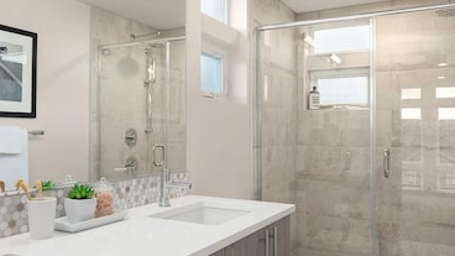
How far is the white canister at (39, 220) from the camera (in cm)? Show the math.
Edges: (42, 197), (41, 239)
True span ≈ 13.4 cm
Span in pixels = sqrt((42 - 41)^2 + (239 - 197)^2) = 42 px
Focal length ≈ 400 px
Distance = focal length * true span / span in pixels = 400 * 13.4 / 42 = 127.6 cm
